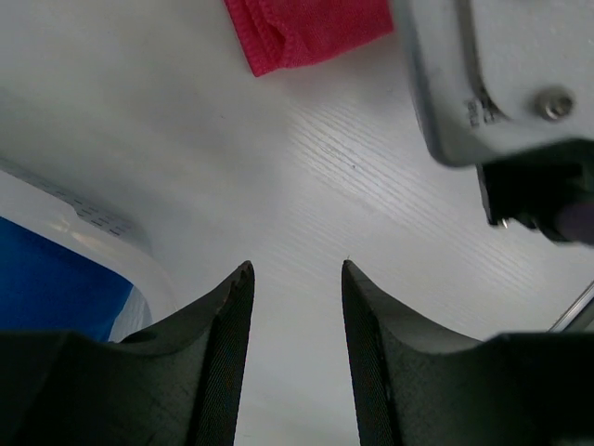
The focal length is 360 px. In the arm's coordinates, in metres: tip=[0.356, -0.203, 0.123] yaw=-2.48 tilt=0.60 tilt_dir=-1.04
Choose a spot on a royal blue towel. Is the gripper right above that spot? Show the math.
Royal blue towel: at (46, 288)
Where the gripper would land: (284, 202)
Error right in the picture ≈ -0.144 m
Error up in the picture ≈ -0.038 m
Picture right, in the arm's axes = (cos(yaw), sin(yaw)) = (cos(-2.48), sin(-2.48)) = (-0.789, -0.614)
Picture up, in the arm's axes = (-sin(yaw), cos(yaw)) = (0.614, -0.789)
Move = error right * picture right + error up * picture up = -0.144 * (-0.789, -0.614) + (-0.038) * (0.614, -0.789) = (0.090, 0.118) m
Goal = tip + move = (0.356, -0.203) + (0.090, 0.118) = (0.446, -0.085) m
Length of the move = sqrt(0.090^2 + 0.118^2) = 0.148 m
Lined up (within 0.02 m)? 0.148 >= 0.02, so no
